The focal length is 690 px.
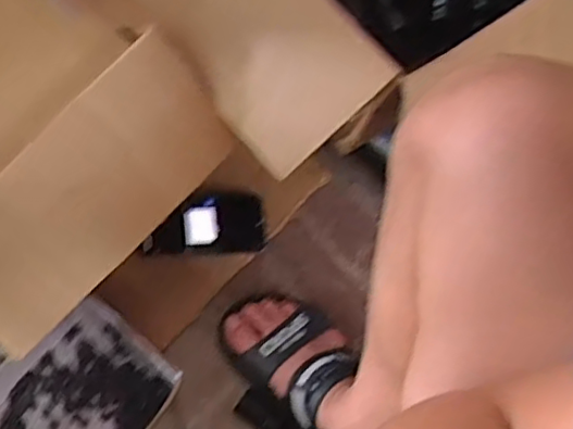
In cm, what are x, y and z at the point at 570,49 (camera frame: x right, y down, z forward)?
(26.8, -15.6, 73.8)

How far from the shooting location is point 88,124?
1.992 feet

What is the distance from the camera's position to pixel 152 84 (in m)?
0.625

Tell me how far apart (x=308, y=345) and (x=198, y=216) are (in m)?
0.192

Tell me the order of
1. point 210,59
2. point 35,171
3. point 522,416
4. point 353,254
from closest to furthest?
point 522,416 → point 35,171 → point 210,59 → point 353,254

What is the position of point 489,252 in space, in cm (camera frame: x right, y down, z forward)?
(10.9, 2.2, 40.1)

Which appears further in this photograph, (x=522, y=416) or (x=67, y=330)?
(x=67, y=330)

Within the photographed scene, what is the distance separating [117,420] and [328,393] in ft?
0.730

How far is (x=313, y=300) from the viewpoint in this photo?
0.786 metres

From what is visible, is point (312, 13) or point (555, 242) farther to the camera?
point (312, 13)

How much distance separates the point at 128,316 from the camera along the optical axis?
726 millimetres

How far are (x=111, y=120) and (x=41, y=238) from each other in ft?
0.412

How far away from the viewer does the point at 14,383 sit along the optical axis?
0.693 m

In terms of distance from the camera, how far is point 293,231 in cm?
79.1

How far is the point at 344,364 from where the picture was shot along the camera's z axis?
0.694m

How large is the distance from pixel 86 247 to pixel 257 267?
213 mm

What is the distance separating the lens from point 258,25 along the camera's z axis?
0.646 m

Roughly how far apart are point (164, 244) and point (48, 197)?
0.181 meters

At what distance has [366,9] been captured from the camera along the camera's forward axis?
0.807 m

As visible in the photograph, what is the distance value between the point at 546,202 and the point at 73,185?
399mm

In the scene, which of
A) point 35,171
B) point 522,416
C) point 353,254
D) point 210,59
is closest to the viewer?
point 522,416

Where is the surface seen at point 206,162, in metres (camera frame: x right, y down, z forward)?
(-0.079, -0.050, 0.667)

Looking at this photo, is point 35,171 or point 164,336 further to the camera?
point 164,336
